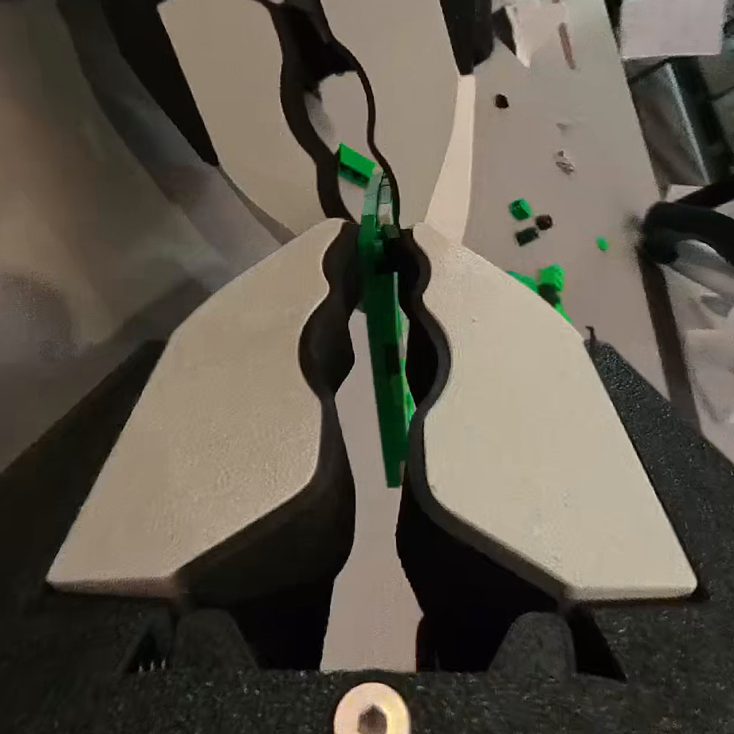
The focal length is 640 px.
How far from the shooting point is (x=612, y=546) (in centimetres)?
7.0

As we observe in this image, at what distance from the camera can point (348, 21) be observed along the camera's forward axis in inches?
5.41

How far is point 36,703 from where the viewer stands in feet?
0.193

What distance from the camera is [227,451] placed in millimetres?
79

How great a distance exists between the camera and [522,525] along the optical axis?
0.234ft

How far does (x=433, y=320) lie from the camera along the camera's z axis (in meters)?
0.098

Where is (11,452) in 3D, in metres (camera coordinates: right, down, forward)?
(-0.081, 0.017, 0.151)

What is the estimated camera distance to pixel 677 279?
552 millimetres

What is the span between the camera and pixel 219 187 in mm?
215

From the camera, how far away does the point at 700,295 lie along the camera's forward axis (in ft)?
1.905
